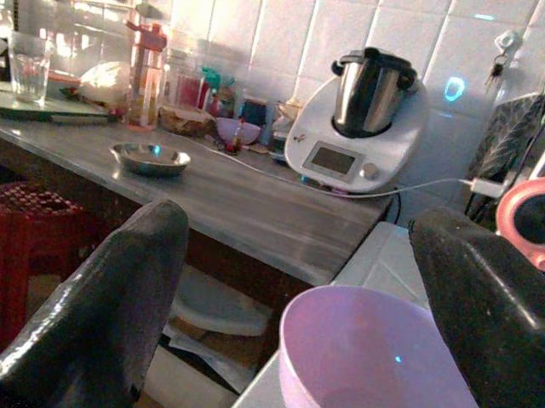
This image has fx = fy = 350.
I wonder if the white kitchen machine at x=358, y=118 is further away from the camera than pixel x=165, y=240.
yes
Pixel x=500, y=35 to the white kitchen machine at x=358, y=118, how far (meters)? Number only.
0.404
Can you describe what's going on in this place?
This looks like a kitchen with a long counter against a tiled wall, crowded with bottles, containers and a white appliance. Two dark gripper fingers reach in from the sides, with a pink, open container between them in the foreground.
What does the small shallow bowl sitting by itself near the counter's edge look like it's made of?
It looks like shiny metal, perhaps stainless steel.
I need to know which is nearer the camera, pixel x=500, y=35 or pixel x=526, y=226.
pixel x=526, y=226
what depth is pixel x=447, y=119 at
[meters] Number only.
0.888
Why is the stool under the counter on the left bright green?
The stool-like item on the left is actually red, not green.
